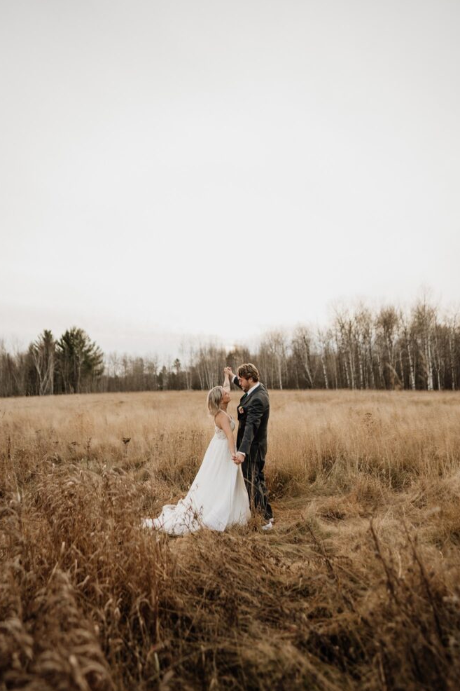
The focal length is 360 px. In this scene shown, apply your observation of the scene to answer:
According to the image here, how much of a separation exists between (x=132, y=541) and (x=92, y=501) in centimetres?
58

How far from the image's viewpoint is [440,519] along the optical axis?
165 inches

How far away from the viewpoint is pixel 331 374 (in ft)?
156

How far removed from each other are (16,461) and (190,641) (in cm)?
576

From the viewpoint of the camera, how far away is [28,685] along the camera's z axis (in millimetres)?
1360

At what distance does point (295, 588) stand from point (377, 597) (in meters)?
0.77

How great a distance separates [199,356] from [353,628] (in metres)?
59.9

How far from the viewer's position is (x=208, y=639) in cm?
232

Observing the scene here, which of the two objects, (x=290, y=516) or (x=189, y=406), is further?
(x=189, y=406)

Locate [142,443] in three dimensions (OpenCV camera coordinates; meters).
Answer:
(-2.13, 2.39, 8.71)

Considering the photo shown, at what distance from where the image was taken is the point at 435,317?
32607mm

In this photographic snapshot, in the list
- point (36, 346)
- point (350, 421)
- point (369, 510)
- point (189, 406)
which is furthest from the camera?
point (36, 346)

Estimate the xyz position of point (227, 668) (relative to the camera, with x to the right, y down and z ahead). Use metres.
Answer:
(-0.01, 1.93, 2.11)

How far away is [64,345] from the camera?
51.9 metres

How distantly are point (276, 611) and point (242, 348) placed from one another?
59.8 m

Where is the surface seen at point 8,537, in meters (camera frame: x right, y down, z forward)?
(-1.70, 1.47, 2.73)

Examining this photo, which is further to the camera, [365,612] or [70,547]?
[70,547]

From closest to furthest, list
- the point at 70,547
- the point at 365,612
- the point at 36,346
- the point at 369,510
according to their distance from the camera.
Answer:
the point at 365,612 < the point at 70,547 < the point at 369,510 < the point at 36,346

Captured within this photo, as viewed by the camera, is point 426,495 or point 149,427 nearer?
point 426,495

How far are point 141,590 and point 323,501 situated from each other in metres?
3.71

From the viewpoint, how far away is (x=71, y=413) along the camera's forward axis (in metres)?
15.9

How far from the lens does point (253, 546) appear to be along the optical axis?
9.99ft

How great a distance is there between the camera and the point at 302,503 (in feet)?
18.4
